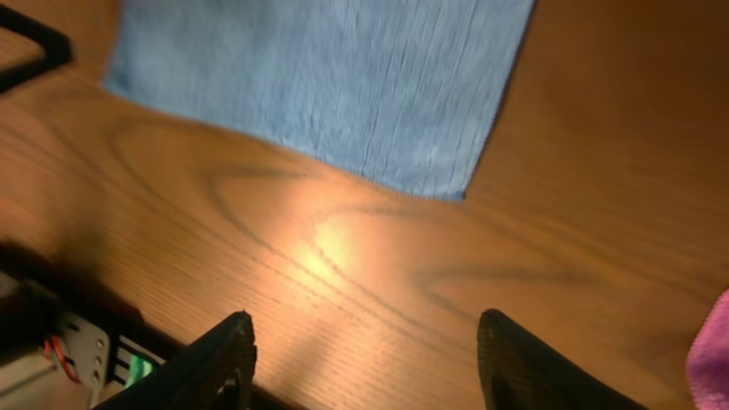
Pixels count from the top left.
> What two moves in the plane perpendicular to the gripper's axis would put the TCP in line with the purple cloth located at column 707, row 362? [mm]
Right by 198 millimeters, down by 99 millimeters.
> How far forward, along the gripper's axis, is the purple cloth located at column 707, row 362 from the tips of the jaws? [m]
Around 0.083 meters.
